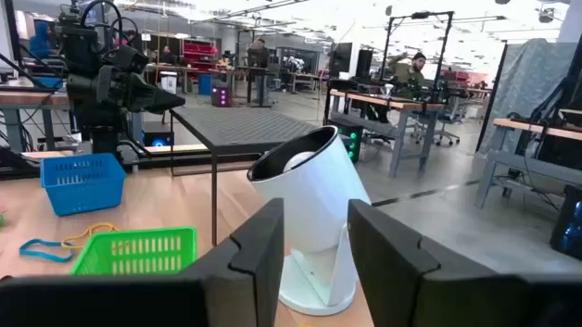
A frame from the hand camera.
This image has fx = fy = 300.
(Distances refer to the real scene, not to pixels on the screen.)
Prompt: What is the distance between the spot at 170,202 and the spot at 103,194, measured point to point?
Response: Somewhere around 0.1 m.

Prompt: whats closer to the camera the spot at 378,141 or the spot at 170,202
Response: It looks like the spot at 170,202 is nearer.

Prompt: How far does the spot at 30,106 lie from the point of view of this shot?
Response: Depth: 1.5 m.

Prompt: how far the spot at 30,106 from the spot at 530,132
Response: roughly 3.5 m

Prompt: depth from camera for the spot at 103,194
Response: That's 0.5 m.

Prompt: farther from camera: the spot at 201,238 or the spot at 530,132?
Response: The spot at 530,132, by depth.

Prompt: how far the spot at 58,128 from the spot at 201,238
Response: 2.6 m or so.

